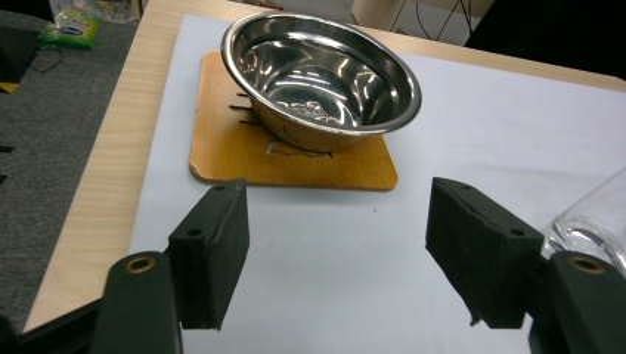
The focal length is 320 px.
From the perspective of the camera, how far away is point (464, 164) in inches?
10.44

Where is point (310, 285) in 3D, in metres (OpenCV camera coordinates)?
(-0.001, 0.056, 0.166)

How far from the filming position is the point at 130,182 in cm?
19.9

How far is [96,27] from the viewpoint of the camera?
130.5cm

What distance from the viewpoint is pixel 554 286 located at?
6.1 cm

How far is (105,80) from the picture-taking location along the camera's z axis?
114.2cm

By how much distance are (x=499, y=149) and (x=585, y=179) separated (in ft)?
0.293

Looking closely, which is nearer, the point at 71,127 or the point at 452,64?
the point at 452,64

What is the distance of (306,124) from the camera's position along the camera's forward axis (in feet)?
0.550

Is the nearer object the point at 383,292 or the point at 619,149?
the point at 383,292

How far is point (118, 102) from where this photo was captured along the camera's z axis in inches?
9.39

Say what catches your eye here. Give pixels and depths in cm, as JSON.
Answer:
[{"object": "bowl", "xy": [322, 71], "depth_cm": 26.1}]

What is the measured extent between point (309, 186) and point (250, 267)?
0.216 ft

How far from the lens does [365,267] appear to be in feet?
0.592

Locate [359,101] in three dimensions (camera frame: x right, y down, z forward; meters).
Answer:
(0.037, -0.060, 0.253)

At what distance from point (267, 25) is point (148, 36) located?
14.1 cm

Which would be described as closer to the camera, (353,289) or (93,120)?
(353,289)

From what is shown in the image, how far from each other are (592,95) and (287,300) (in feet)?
1.715
